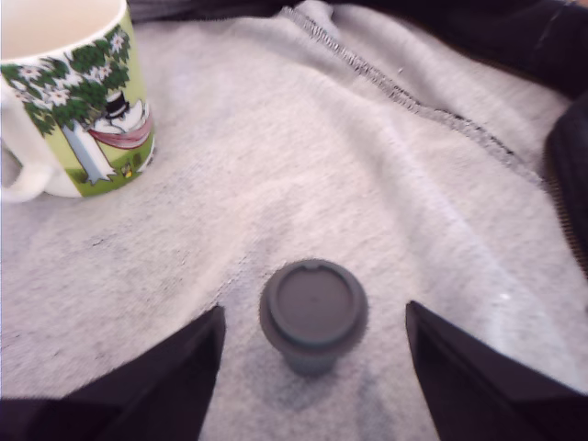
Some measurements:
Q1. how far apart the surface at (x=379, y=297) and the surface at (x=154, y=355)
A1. 10.0 cm.

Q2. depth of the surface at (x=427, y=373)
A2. 11.4 cm.

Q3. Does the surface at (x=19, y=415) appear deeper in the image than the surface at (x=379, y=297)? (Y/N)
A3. N.

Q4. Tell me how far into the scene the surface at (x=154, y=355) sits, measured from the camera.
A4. 9.8 cm.

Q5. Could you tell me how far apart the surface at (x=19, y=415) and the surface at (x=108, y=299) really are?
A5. 11.7 cm.

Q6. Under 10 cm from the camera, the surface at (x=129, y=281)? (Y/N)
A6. N.

